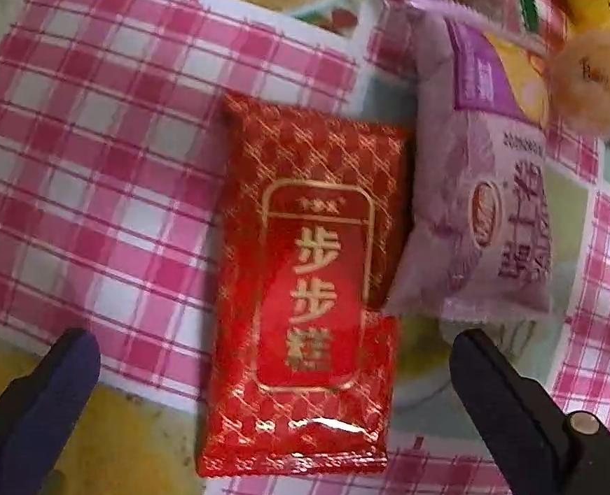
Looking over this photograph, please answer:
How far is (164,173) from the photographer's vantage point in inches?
4.82

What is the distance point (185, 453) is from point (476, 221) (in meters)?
0.110

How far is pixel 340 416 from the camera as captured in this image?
12.3 centimetres

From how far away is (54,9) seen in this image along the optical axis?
11.2 centimetres

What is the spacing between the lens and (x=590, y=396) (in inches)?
6.42

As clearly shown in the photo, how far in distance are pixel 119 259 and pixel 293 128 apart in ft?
0.210

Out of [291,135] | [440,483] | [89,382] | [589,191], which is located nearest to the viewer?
[89,382]

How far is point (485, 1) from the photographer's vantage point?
0.465 feet

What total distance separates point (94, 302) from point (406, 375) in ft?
0.338

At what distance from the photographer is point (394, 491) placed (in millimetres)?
137

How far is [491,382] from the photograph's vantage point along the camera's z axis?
3.59 inches

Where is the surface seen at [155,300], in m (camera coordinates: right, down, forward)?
(-0.044, 0.016, 0.122)

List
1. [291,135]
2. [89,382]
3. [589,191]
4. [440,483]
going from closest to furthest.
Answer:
1. [89,382]
2. [291,135]
3. [440,483]
4. [589,191]

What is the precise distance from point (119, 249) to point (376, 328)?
80mm

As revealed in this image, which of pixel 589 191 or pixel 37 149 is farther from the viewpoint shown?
pixel 589 191

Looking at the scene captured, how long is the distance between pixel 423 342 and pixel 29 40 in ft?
0.558

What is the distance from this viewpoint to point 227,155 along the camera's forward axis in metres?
0.127

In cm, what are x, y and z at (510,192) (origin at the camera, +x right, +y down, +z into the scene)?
(5.7, -1.4, 10.9)

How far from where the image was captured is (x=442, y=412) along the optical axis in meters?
0.142

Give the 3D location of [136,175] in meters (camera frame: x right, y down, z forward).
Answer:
(-0.050, -0.021, 0.121)

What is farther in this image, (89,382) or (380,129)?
(380,129)

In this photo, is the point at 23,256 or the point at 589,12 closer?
the point at 23,256

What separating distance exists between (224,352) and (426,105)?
93 mm
